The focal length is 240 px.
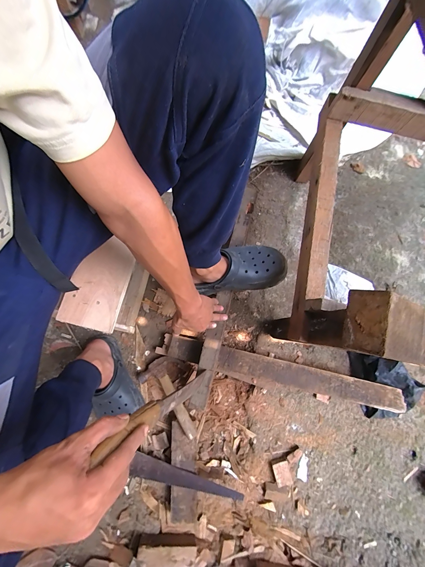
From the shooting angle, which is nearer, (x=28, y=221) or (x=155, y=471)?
(x=28, y=221)

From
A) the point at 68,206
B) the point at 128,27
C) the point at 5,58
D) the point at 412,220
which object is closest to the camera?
the point at 5,58

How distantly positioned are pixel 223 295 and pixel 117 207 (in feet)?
1.376

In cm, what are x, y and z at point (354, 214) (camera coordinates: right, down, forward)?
(46.8, -22.7, 78.9)

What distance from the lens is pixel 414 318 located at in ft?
0.773

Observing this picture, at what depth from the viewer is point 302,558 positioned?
2.010ft

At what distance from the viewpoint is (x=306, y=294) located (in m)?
0.468

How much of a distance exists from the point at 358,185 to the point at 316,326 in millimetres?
653

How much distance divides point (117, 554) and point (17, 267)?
2.426 ft

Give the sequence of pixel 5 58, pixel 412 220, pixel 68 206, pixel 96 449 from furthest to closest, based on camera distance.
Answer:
pixel 412 220, pixel 68 206, pixel 96 449, pixel 5 58

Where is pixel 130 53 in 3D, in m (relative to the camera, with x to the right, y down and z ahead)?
(-0.071, -0.199, 0.207)

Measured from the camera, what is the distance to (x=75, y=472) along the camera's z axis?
0.700 feet

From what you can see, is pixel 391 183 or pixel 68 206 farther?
pixel 391 183

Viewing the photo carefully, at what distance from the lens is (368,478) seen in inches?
25.54

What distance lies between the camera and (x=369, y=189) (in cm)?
81.9

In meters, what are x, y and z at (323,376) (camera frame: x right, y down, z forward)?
(0.287, 0.242, 0.620)

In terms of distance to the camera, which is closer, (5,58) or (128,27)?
(5,58)

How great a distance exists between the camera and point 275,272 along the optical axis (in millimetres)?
577

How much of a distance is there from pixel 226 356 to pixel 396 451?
0.542 meters

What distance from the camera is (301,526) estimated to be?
2.048 ft

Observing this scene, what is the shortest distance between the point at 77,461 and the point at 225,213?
34.0 centimetres

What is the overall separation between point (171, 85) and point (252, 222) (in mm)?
605

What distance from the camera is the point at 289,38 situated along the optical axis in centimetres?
73.4
